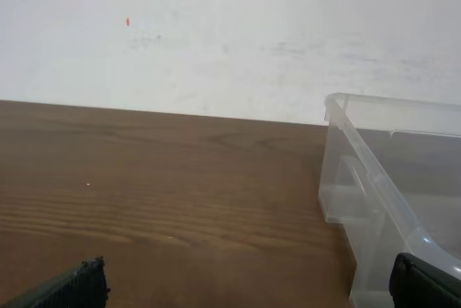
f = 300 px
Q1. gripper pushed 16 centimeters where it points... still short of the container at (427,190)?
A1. Yes

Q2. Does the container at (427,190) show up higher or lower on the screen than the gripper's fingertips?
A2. Higher

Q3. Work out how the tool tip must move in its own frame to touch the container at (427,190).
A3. Right: 26.0 centimeters, down: 14.4 centimeters, forward: 29.0 centimeters

